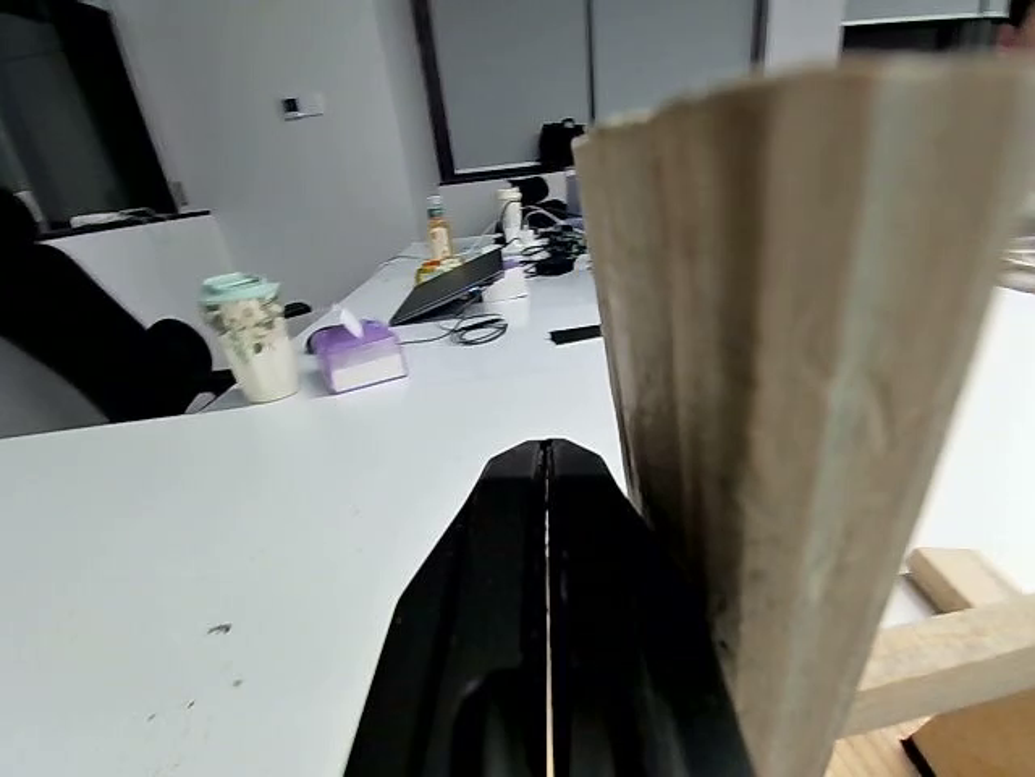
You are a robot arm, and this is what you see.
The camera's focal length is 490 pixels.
[request] Which side of the image has the cup @ (243, 308) in it, left or right?
[reply] Left
[request] Is the purple tissue box @ (353, 363) more or less of a hazard to an arm working on the left side of the view than to one on the right?
[reply] More
